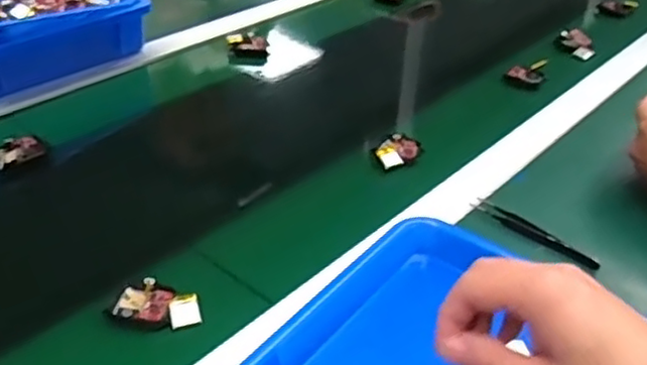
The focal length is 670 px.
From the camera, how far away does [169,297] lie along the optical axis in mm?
476

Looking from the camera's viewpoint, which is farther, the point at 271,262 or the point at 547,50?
the point at 547,50

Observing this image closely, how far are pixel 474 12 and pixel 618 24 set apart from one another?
1.49m

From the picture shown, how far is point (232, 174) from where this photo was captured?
136.1cm

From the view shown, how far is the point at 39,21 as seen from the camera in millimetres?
692

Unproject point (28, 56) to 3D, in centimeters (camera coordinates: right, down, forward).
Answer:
(-30.5, -13.0, 69.0)

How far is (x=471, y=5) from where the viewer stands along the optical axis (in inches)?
91.43

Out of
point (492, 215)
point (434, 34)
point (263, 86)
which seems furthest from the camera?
point (434, 34)

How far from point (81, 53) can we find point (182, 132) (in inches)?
22.90

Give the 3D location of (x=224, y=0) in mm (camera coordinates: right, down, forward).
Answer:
(-197, -360, 1319)

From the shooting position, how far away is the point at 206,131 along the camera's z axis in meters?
1.33

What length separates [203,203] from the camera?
4.427ft

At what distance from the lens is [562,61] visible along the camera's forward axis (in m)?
0.85

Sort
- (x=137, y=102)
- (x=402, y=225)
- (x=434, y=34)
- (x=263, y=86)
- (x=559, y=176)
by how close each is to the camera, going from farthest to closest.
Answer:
(x=434, y=34) > (x=263, y=86) > (x=137, y=102) > (x=559, y=176) > (x=402, y=225)

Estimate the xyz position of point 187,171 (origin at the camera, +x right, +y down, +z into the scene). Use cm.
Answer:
(-27.2, -2.1, 133.5)

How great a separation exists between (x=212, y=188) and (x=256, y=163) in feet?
0.35

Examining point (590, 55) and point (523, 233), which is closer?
point (523, 233)

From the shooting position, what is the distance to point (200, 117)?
4.351 ft

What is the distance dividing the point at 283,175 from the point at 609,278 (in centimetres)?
89.5

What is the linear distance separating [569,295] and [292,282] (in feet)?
0.77

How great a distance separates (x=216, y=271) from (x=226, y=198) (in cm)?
84.6

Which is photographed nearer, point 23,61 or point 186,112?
point 23,61

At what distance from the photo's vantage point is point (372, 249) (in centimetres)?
49.6
